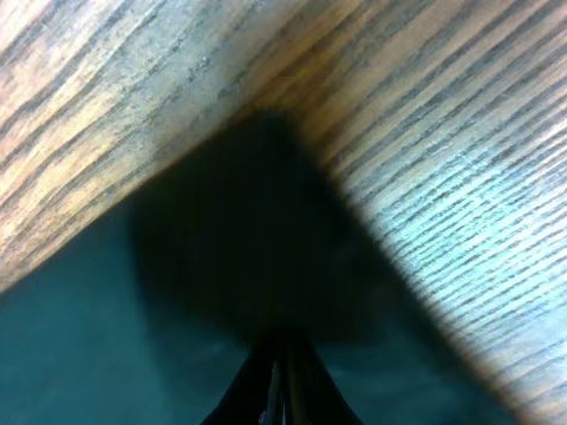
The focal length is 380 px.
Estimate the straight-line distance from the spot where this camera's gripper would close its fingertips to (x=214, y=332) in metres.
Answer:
0.03

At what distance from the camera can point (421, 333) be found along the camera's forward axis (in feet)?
0.35

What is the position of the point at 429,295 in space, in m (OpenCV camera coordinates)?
(0.038, 0.022, 0.101)

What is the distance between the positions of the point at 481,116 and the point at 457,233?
28 mm

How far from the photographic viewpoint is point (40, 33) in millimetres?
77

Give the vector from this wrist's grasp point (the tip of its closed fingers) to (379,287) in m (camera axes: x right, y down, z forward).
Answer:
(0.026, -0.015, 0.005)

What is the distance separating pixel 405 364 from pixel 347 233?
4.8 centimetres

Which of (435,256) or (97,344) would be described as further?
(97,344)

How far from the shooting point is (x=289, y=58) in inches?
3.00

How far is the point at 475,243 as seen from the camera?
93 mm

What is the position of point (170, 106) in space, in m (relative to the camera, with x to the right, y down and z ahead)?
(-0.024, -0.023, 0.082)

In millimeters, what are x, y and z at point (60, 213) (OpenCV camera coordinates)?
(-56, 0, 96)

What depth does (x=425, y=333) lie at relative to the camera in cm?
10.7

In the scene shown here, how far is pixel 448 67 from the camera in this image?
75mm

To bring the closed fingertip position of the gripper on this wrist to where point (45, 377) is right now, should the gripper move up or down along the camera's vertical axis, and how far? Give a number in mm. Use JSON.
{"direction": "down", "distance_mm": 20}

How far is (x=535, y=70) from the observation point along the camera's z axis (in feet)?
0.24

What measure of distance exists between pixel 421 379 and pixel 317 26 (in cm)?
10.2

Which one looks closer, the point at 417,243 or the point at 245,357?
the point at 417,243

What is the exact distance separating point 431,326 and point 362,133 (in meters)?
0.06

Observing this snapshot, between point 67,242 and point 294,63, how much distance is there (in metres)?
0.07

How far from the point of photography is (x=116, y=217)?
96 mm

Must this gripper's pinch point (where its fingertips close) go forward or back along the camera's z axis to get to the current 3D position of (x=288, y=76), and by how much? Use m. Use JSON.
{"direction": "back", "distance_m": 0.017}

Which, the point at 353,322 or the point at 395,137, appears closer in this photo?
the point at 395,137

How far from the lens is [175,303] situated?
0.11 metres
